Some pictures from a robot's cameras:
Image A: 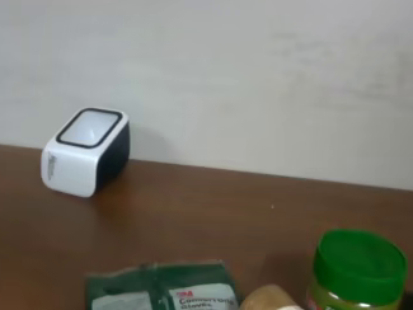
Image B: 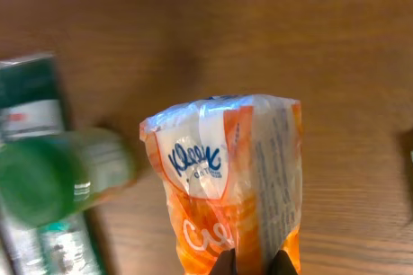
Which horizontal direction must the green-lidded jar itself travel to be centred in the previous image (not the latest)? left
